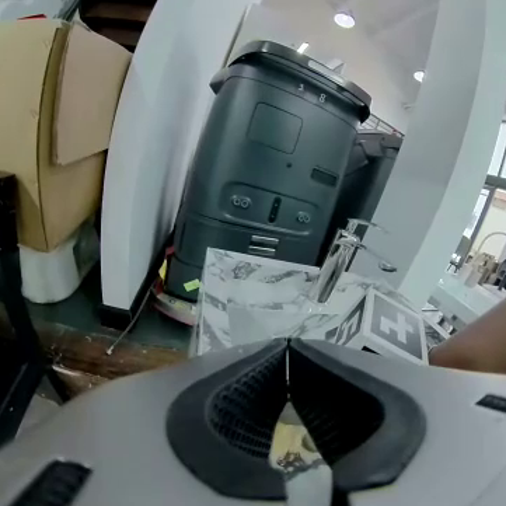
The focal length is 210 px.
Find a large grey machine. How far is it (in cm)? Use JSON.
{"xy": [283, 119], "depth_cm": 60.2}
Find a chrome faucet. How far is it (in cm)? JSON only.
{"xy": [346, 244], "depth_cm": 36.4}
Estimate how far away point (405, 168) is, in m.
0.641
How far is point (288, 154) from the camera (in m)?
0.648
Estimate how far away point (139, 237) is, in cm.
61.5
